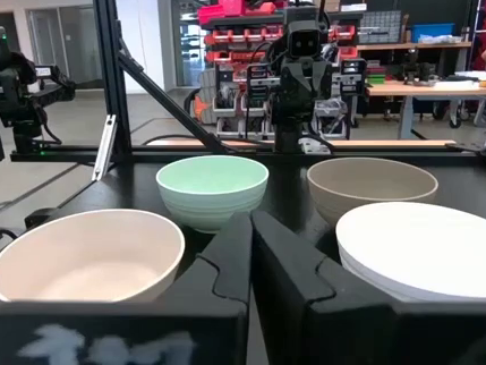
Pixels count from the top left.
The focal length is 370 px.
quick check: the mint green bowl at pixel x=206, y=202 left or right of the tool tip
left
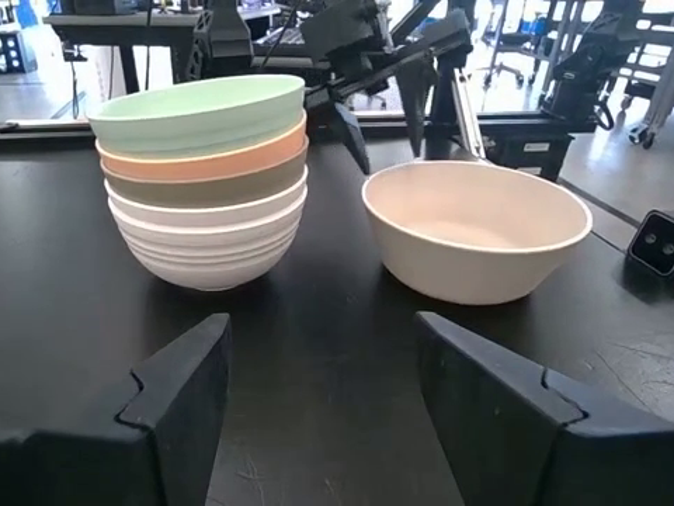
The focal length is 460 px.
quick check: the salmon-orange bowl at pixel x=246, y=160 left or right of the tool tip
left
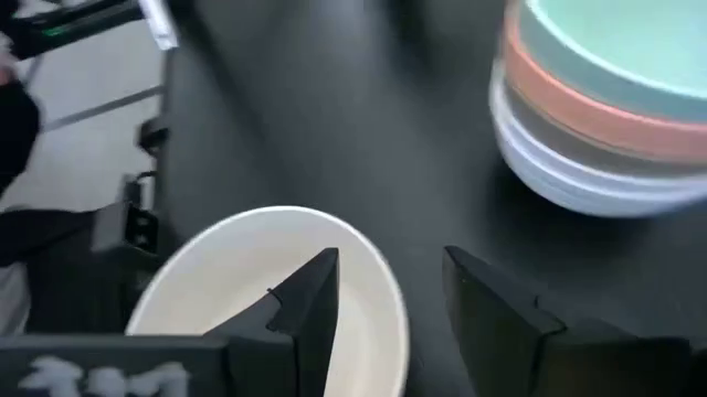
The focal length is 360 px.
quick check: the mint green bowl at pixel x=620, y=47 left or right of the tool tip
right
